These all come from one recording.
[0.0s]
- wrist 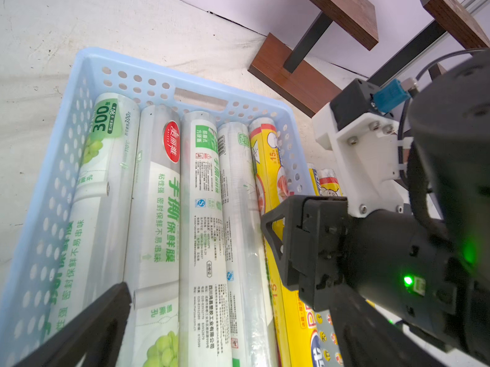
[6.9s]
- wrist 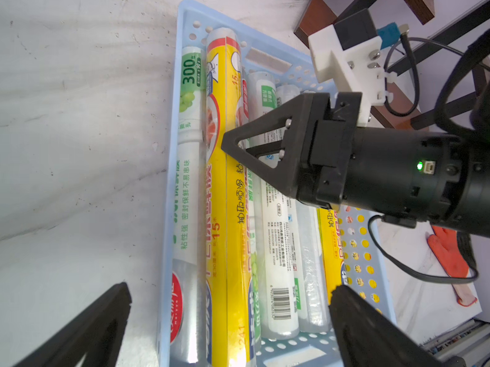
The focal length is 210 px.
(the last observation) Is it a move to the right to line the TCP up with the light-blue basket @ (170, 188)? no
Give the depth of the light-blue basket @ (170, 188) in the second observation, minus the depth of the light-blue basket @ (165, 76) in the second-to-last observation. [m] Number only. -0.071
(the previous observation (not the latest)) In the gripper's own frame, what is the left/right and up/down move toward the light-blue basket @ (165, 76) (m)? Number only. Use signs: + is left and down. (0.075, -0.078)
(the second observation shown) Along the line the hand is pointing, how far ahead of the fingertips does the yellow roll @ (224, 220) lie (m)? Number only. 0.082
